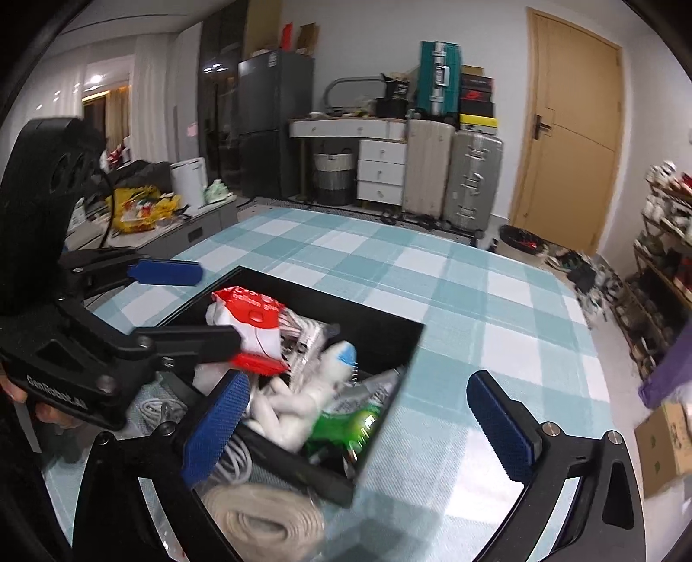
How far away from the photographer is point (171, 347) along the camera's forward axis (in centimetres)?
8.8

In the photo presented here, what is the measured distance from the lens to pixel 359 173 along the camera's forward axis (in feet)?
6.006

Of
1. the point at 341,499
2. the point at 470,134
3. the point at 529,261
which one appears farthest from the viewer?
the point at 470,134

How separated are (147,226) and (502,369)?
1.133 metres

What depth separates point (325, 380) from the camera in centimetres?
16.0

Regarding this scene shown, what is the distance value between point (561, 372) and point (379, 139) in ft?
6.117

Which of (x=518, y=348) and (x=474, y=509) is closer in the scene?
(x=474, y=509)

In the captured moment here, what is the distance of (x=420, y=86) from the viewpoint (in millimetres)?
1317

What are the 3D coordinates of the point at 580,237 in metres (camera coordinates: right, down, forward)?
(1.950, -0.547, 1.686)

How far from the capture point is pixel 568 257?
1.381 meters

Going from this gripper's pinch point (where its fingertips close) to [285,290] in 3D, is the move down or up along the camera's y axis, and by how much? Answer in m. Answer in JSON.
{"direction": "up", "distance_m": 0.044}

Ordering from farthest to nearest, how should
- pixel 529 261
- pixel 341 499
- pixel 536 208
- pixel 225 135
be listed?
1. pixel 225 135
2. pixel 536 208
3. pixel 529 261
4. pixel 341 499

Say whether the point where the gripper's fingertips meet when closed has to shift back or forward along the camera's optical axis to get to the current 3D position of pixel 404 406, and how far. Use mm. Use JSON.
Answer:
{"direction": "forward", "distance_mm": 76}

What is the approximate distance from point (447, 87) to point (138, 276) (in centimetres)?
192.2

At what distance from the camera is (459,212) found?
1.656 m

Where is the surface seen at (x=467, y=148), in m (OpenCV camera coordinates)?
(0.692, -0.967, 1.394)

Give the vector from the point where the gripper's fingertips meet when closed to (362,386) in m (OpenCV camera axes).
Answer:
(0.001, 0.019, 0.035)

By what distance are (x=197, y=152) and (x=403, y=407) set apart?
3.386 meters

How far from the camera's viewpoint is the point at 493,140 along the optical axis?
1.301 m

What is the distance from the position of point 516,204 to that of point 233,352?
2.364m

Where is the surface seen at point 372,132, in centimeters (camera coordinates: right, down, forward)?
(9.1, -118.1, 160.9)

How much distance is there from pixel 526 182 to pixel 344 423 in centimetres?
232.7

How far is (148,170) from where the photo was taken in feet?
4.273

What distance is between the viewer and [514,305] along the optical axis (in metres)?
0.330

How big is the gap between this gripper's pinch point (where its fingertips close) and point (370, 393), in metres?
0.031

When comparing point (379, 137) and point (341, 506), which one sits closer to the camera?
point (341, 506)

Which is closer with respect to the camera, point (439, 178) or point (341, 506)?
point (341, 506)
